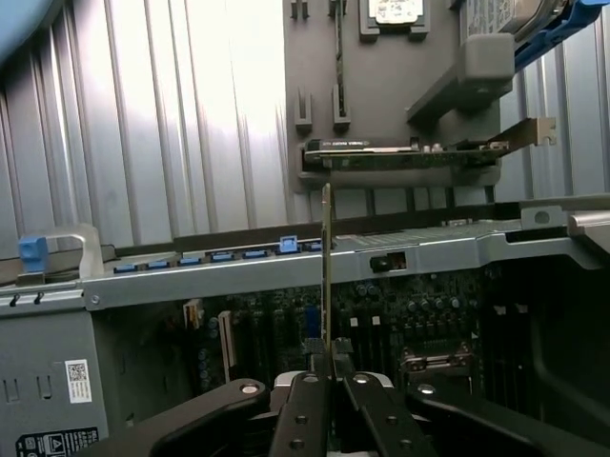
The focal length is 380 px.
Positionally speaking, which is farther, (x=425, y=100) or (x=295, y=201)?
(x=295, y=201)

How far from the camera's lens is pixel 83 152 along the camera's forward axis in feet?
1.23

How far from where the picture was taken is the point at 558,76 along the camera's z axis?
0.37m

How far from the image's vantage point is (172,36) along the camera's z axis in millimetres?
371

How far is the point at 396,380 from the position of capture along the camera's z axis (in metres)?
0.36

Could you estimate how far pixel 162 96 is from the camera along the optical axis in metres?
0.37

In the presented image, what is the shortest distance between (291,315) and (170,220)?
15.3 cm

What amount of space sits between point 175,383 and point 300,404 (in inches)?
10.92

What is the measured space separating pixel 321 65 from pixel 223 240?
0.19 m

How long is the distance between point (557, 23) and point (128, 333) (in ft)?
1.11

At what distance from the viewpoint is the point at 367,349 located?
0.36m

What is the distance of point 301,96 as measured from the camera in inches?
14.07

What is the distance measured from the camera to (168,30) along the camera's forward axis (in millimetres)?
371

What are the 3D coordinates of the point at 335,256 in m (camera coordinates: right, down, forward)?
(0.017, 0.013, 0.208)

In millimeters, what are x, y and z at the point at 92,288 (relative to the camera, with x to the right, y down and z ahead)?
(-119, 32, 211)

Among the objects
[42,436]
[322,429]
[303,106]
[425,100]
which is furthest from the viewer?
[303,106]

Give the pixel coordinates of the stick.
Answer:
[326,267]
